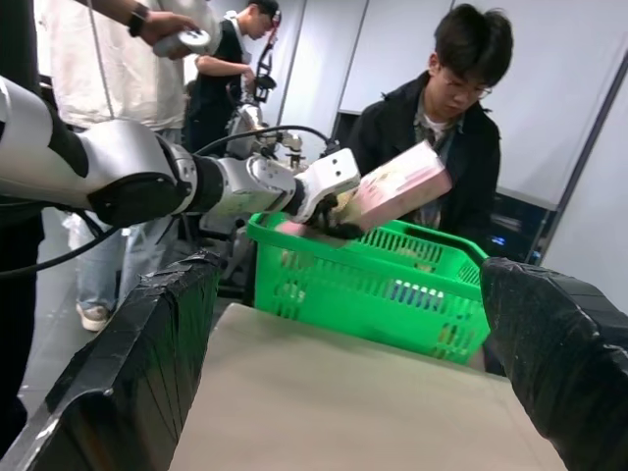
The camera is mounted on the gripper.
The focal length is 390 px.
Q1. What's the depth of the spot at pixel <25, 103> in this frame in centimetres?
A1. 22.7 centimeters

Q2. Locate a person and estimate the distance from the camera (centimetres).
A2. <462, 117>, 92.5 centimeters

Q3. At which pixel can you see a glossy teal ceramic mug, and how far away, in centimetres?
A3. not in view

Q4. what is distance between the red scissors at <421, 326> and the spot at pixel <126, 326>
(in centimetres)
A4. no red scissors visible

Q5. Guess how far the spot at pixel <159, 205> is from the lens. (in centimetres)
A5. 31.4 centimeters

